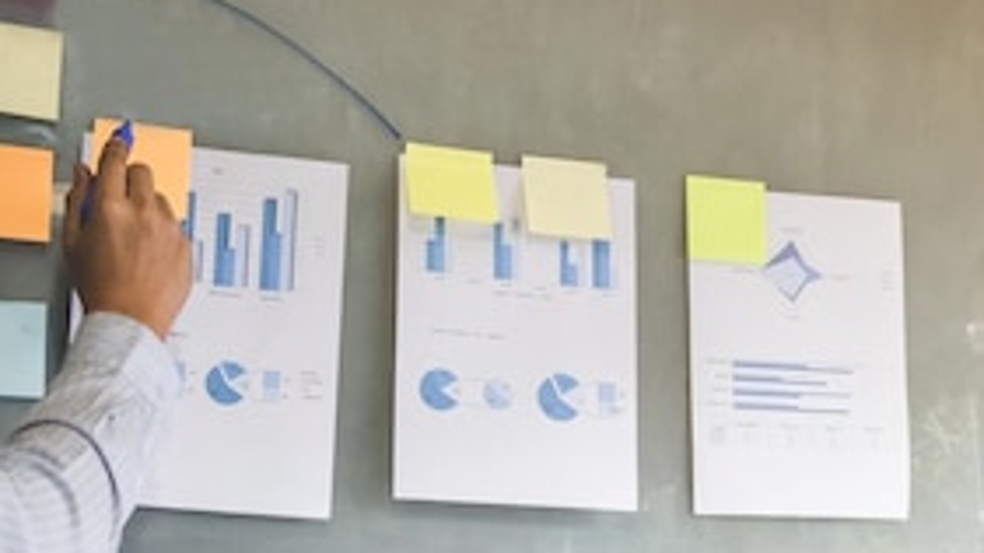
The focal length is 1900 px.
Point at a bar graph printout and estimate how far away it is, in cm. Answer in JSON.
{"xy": [257, 341], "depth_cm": 138.2}
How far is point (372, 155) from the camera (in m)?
1.436
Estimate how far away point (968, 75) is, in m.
1.607
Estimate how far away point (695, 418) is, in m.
1.484
